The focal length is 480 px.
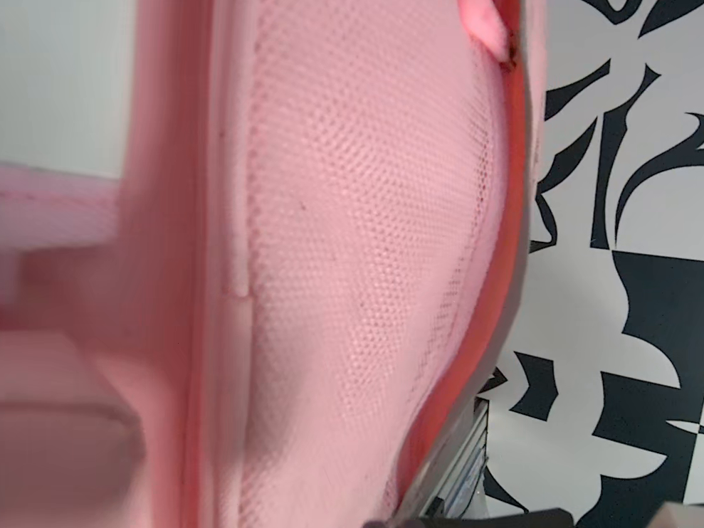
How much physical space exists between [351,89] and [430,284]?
0.074m

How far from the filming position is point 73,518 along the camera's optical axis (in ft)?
0.263

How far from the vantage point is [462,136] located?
14.5 centimetres

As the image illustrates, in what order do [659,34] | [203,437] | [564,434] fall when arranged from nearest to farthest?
[203,437] → [659,34] → [564,434]

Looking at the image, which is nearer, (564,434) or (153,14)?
(153,14)

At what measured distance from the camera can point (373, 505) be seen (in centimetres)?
17.7

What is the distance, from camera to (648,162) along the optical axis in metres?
0.578

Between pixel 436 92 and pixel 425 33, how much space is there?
0.049ft

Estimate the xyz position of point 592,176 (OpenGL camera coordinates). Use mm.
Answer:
(319, 107, -614)

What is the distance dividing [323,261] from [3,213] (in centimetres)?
5.4

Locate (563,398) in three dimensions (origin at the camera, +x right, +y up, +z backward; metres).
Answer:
(0.319, -0.188, -0.690)

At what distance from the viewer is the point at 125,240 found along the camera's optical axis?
0.286 ft

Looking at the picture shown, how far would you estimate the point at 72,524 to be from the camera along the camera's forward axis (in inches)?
3.16

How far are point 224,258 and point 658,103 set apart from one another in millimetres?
643

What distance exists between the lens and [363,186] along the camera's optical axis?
4.22 inches

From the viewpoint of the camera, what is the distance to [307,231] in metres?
0.098

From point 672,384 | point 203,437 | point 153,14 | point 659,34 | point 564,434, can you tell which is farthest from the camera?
point 564,434

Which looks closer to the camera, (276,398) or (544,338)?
(276,398)

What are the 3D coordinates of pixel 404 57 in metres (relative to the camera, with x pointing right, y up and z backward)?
(0.012, 0.044, -0.110)

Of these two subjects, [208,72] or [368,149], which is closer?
[208,72]

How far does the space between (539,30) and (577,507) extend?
0.747 m

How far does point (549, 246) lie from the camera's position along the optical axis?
659 millimetres

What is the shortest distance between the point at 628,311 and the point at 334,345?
63.1cm
